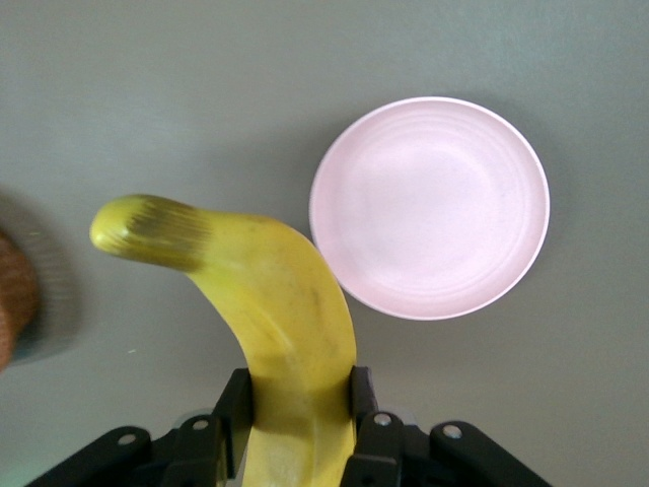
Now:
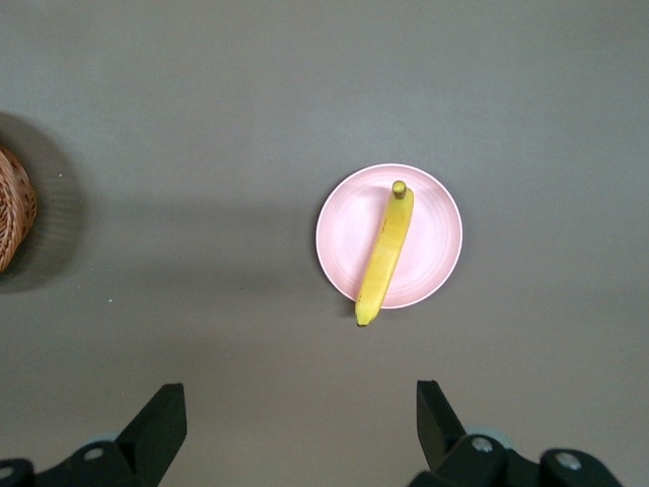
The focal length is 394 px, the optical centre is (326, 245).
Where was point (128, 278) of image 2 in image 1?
[138, 327]
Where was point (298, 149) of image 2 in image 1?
[261, 124]
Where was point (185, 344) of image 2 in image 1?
[218, 387]
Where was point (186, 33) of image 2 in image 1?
[72, 15]
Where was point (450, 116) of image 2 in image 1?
out of view
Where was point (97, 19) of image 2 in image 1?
out of view
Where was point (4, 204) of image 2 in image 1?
out of view
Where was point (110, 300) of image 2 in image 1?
[131, 352]
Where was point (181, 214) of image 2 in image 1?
hidden
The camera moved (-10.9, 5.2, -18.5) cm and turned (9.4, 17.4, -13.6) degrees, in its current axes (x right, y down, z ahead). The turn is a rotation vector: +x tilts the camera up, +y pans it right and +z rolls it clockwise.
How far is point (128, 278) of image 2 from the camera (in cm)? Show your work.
Match in image 1: (138, 327)
Lens distortion: small
Without the rotation = (138, 327) rotated by (-9.4, -17.4, 13.6) degrees = (-83, 348)
Parallax in x = -83 - 128 = -211 px
Pixels from centre = -83 - 326 = -409 px
Depth = (focal length * move right - pixels from centre * move ahead) / parallax = (394 * (-10.9) - (-409) * (-18.5)) / (-211) = (-4294.6 - 7566.5) / (-211) = -11861.1 / (-211) = 56.2 cm
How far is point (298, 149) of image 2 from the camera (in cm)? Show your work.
Match in image 1: (261, 124)
Lens distortion: small
Without the rotation = (261, 124) rotated by (-9.4, -17.4, 13.6) degrees = (160, 157)
Parallax in x = 160 - 298 = -138 px
Pixels from centre = 160 - 326 = -166 px
Depth = (focal length * move right - pixels from centre * move ahead) / parallax = (394 * (-10.9) - (-166) * (-18.5)) / (-138) = (-4294.6 - 3071) / (-138) = -7365.6 / (-138) = 53.4 cm
